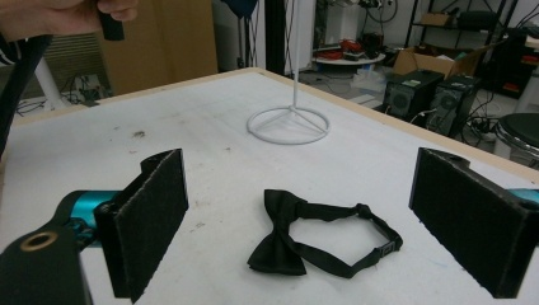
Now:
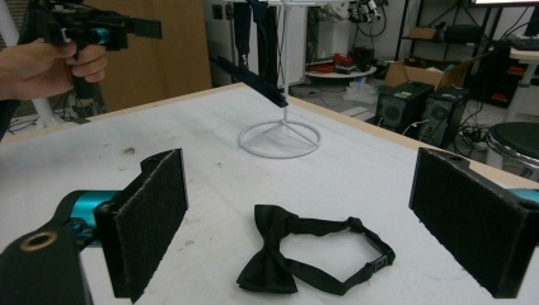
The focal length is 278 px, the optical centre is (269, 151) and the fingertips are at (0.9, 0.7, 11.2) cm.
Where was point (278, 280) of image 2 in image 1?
[287, 262]
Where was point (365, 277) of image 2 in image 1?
[372, 262]
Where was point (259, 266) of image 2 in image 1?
[270, 248]
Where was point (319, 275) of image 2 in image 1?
[328, 258]
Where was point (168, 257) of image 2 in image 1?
[180, 239]
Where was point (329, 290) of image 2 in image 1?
[338, 273]
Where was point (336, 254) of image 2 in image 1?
[344, 239]
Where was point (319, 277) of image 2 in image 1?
[328, 260]
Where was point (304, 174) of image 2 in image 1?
[313, 161]
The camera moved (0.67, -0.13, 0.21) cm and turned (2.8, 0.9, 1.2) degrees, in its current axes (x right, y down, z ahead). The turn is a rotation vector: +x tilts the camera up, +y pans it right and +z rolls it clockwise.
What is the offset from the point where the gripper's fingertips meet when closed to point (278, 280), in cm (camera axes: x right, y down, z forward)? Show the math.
In image 1: (287, 262)
Lens distortion: small
With the camera's turn undone = (287, 262) rotated by (-2.8, -0.9, -1.2) degrees = (285, 278)
Shift in x = 285 - 278 = 7 px, too small to triangulate
Estimated depth ≈ 21.9 cm
Right of the camera = (x - centre x) * depth / focal length = (278 - 269) * 21.9 / 278 = 0.7 cm
Down from the camera = (y - centre y) * depth / focal length = (280 - 151) * 21.9 / 278 = 10.2 cm
Offset = (right, down, depth) - fingertips = (0.7, 10.2, 21.9) - (0.9, 0.7, 11.2) = (-0.2, 9.5, 10.7) cm
Is that point where the fingertips would close? no
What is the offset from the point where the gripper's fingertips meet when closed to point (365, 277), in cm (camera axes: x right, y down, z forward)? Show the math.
In image 1: (372, 262)
Lens distortion: small
With the camera's turn undone = (372, 262) rotated by (-2.8, -0.9, -1.2) degrees = (372, 275)
Shift in x = 372 - 365 = 7 px, too small to triangulate
Estimated depth ≈ 22.4 cm
Right of the camera ≈ 7.8 cm
Down from the camera ≈ 10.3 cm
Offset = (right, down, depth) - fingertips = (7.8, 10.3, 22.4) - (0.9, 0.7, 11.2) = (6.9, 9.6, 11.2) cm
Is that point where the fingertips would close? no
